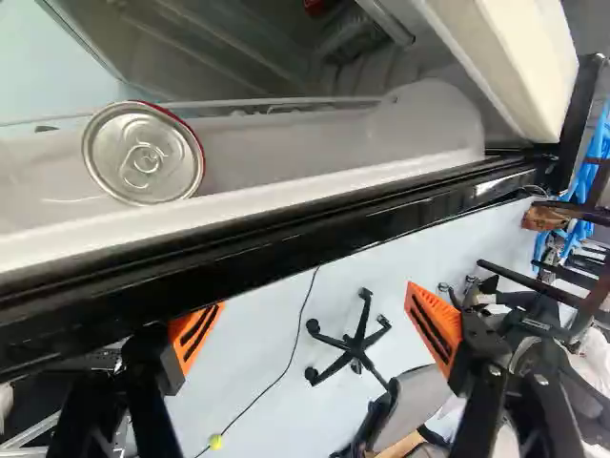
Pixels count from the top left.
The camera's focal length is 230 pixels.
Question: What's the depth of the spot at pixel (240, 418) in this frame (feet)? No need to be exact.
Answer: About 4ft

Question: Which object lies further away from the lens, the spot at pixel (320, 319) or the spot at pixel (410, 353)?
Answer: The spot at pixel (410, 353)

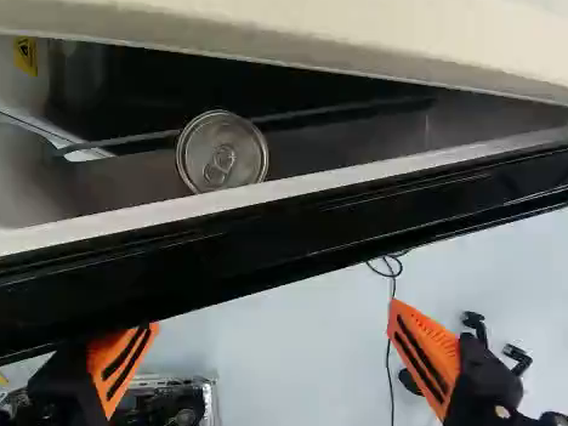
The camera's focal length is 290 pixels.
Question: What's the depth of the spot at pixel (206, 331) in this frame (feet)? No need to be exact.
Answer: About 3ft

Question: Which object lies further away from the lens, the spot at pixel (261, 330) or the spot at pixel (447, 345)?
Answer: The spot at pixel (261, 330)

